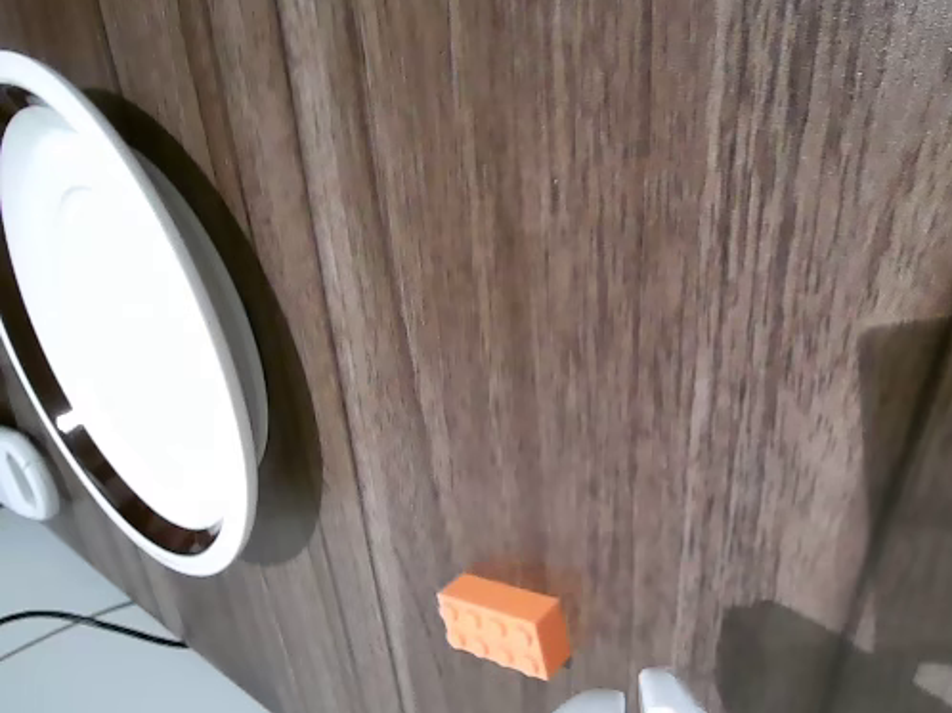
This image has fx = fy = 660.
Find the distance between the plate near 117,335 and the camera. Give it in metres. The depth is 0.255 m.
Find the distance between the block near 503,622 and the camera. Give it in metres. The depth is 0.170 m.
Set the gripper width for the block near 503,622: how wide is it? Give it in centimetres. About 2.1 cm across.
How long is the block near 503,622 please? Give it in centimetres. around 3.9 cm
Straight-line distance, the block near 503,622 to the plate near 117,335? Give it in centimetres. I get 19.8 cm.
